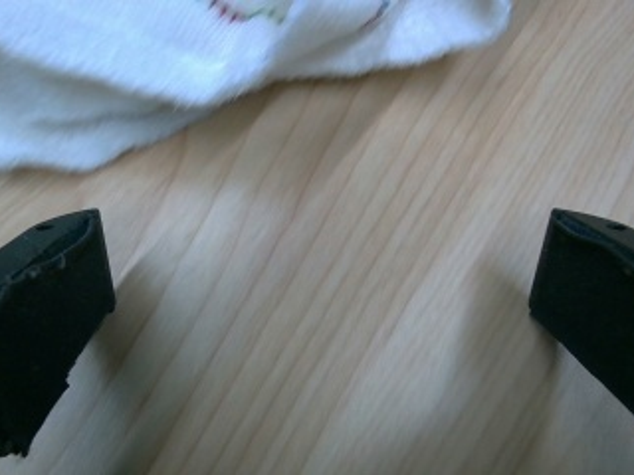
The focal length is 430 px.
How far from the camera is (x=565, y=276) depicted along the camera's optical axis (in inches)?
3.10

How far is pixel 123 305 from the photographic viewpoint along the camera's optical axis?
0.302 ft

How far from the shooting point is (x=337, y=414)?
0.285 ft

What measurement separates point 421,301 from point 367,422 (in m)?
0.028

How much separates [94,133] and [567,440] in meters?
0.126

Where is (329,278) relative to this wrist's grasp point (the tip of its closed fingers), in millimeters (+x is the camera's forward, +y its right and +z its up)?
(-10, 5, -14)

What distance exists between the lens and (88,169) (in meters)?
0.104

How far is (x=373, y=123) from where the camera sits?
0.376ft

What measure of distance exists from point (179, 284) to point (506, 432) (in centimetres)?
7.5

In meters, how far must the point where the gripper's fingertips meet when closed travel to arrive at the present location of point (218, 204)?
0.023

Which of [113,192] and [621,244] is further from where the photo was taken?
[113,192]

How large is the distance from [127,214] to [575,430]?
10.8 centimetres

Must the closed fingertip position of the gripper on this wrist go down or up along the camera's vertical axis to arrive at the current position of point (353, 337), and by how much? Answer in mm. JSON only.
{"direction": "down", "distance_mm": 26}

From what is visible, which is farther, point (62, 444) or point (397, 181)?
point (397, 181)

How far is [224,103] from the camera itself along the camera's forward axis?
0.376ft

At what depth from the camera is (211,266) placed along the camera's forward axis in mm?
97

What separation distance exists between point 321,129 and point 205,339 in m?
0.060

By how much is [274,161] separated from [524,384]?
7.5 centimetres

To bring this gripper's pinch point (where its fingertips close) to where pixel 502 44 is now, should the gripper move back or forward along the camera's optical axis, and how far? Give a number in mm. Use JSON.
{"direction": "forward", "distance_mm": 21}

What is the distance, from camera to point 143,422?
0.084 meters

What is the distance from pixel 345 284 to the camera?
0.097 m

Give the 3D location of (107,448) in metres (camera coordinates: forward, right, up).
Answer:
(0.082, -0.041, -0.041)

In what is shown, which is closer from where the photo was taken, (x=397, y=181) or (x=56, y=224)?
(x=56, y=224)

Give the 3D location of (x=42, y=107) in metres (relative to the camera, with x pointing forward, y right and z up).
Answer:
(0.099, -0.066, 0.031)

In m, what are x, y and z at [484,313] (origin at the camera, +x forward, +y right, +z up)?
(0.097, 0.037, -0.017)
